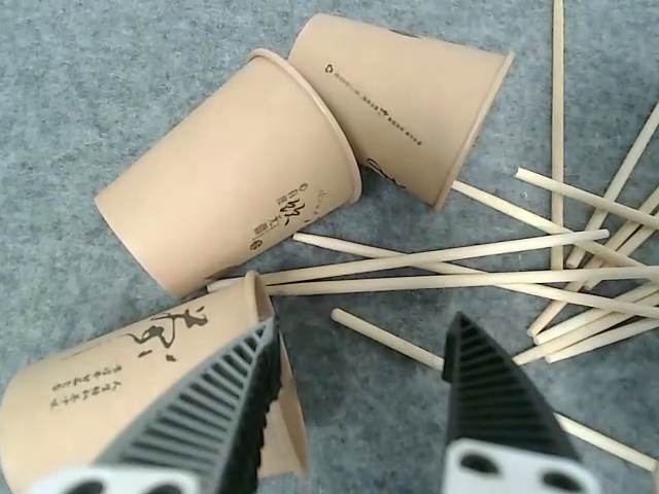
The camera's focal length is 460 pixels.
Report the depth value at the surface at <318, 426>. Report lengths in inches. 7.6
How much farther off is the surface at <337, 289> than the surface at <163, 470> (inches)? 5.2
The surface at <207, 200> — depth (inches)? 6.3
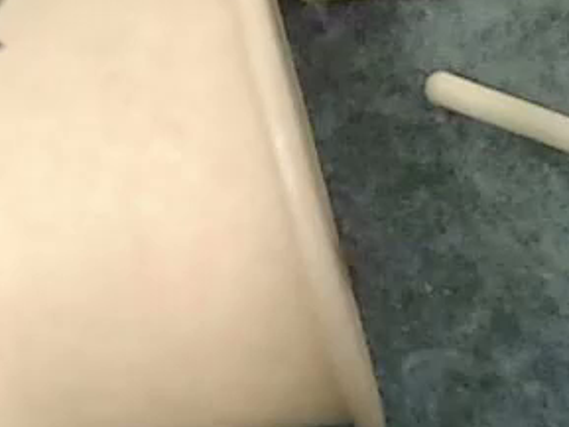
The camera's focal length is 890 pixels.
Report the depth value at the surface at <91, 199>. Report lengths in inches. 3.4
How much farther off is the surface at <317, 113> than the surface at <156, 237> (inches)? 2.7
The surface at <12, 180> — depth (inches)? 3.5
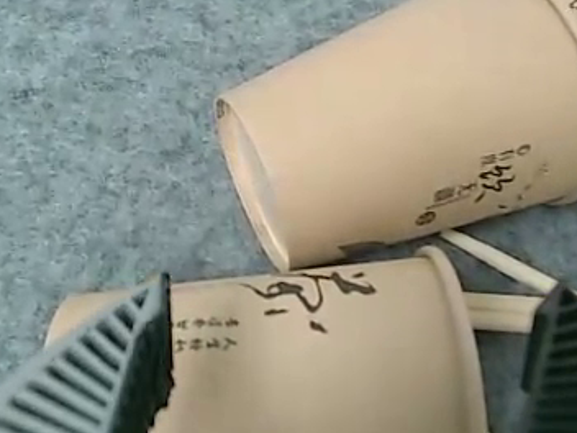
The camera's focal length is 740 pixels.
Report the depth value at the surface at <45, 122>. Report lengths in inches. 8.8
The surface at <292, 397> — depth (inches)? 5.5
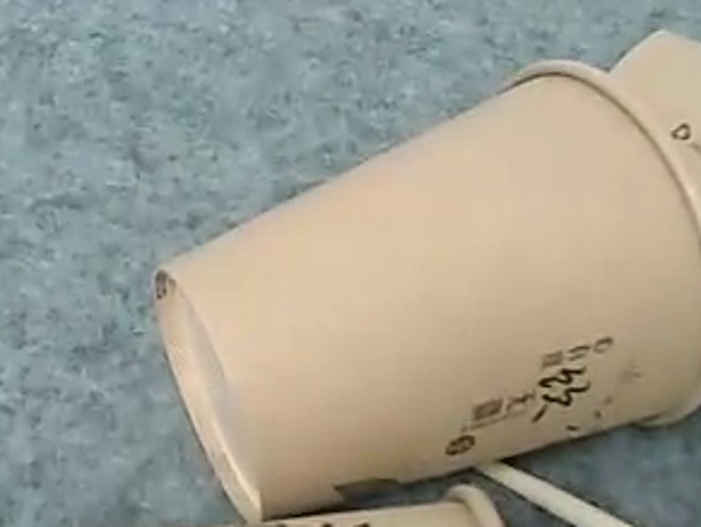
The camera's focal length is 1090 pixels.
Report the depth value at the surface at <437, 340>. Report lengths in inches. 7.1
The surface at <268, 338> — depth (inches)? 6.9
